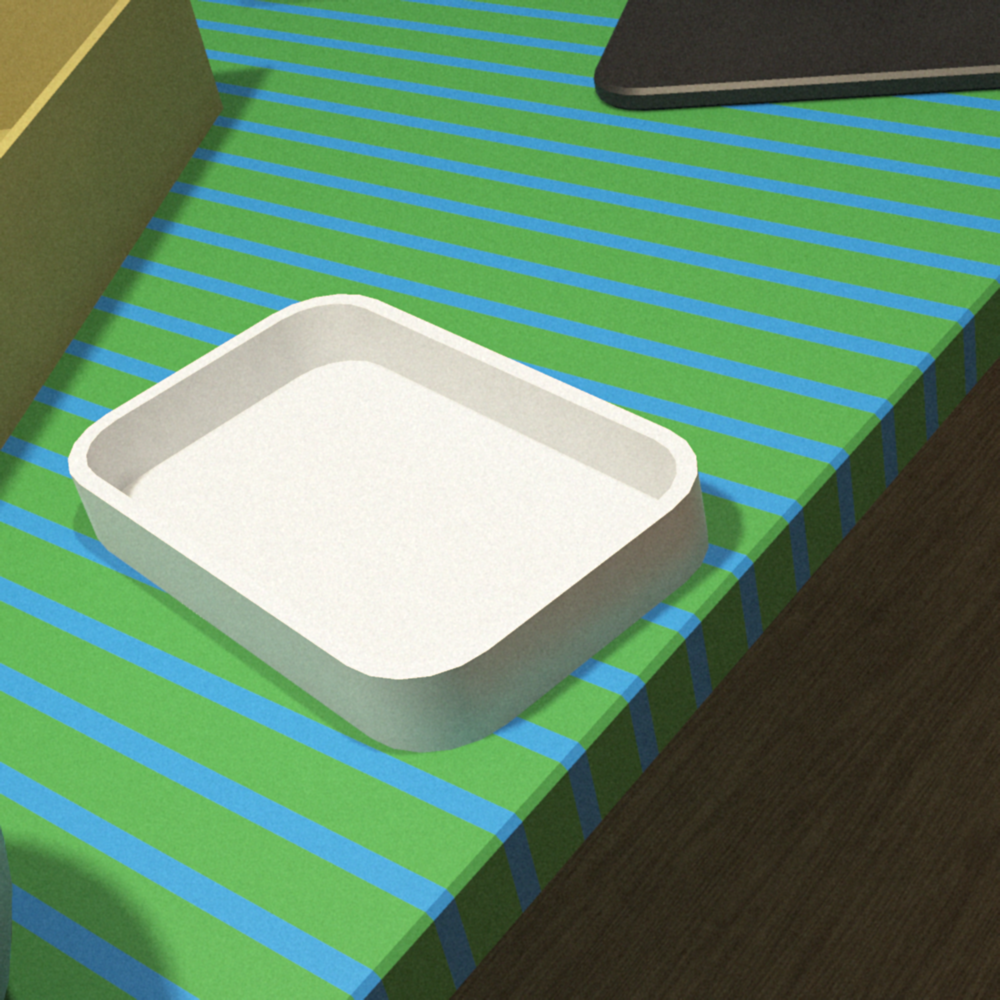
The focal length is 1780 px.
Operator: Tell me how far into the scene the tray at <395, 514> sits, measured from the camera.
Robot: The estimated depth of the tray at <395, 514> from the camera is 0.531m.
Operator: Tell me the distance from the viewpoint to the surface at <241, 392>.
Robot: By my estimate, the surface at <241, 392> is 0.588m from the camera.
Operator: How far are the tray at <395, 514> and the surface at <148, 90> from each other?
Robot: The distance separating the tray at <395, 514> and the surface at <148, 90> is roughly 0.285m.
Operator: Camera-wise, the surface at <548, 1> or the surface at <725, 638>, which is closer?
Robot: In the depth comparison of the surface at <548, 1> and the surface at <725, 638>, the closer one is the surface at <725, 638>.
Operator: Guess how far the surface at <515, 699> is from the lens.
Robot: The camera sees the surface at <515, 699> at a depth of 0.454m.
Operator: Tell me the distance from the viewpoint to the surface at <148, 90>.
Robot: The estimated depth of the surface at <148, 90> from the camera is 0.728m.
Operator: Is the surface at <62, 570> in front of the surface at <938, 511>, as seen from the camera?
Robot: Yes
